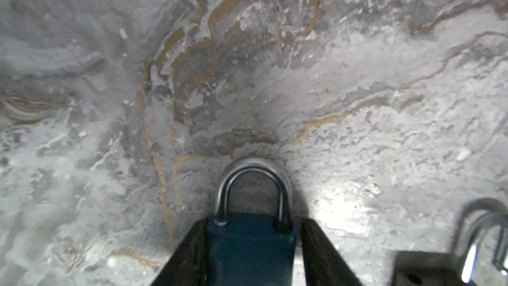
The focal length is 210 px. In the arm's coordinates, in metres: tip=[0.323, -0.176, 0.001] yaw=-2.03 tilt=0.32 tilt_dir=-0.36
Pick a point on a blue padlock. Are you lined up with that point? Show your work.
Blue padlock: pixel (250, 257)
Going straight down, the gripper lands at: (254, 236)
Error right in the image ~ -0.001 m
Error up in the image ~ 0.000 m
Image right, in the arm's axes = (cos(yaw), sin(yaw)) = (cos(-2.03), sin(-2.03)) = (-0.443, -0.896)
Image up, in the arm's axes = (-sin(yaw), cos(yaw)) = (0.896, -0.443)
Move = error right * image right + error up * image up = -0.001 * (-0.443, -0.896) + 0.000 * (0.896, -0.443) = (0.000, 0.001) m
Target = tip + move = (0.323, -0.176) + (0.000, 0.001) = (0.323, -0.175) m
Length of the move = sqrt(0.000**2 + 0.001**2) = 0.001 m
Lined up (within 0.02 m)? 0.001 < 0.02, so yes
